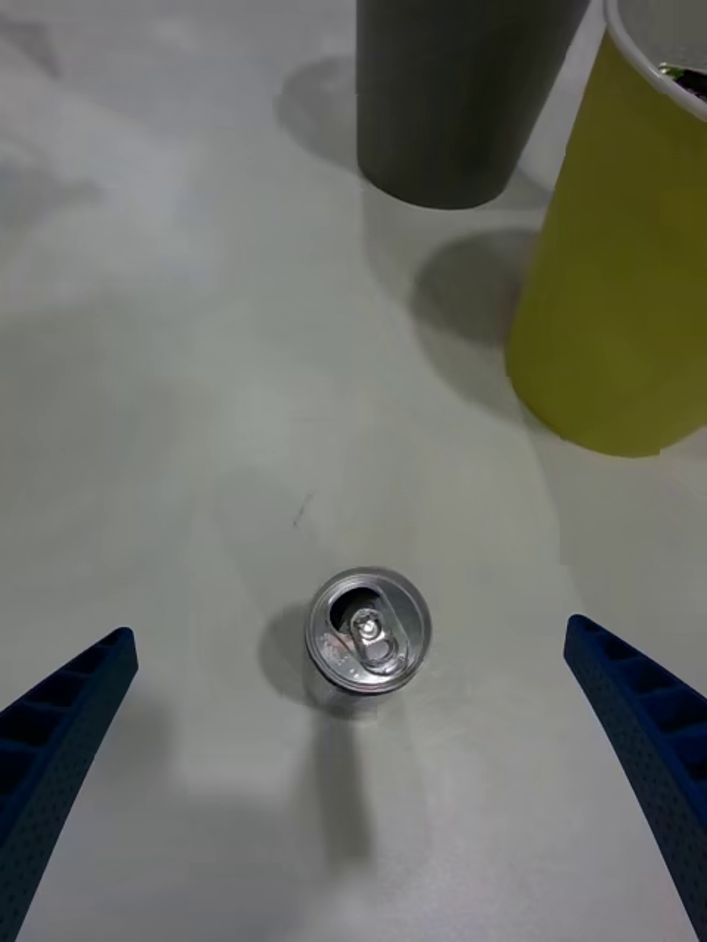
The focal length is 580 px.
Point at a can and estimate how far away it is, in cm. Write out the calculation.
Location: (354, 636)
Edge pixels: (364, 569), (372, 698)
Apparent span = √((372 − 364)² + (698 − 569)²) = 129 px
Actual span ≈ 5.2 cm
Depth = focal length × actual span ÷ apparent span = 580 × 5.2 ÷ 129 = 23.4 cm
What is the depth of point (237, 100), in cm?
58.5
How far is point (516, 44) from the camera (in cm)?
40.6
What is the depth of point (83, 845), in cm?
27.3
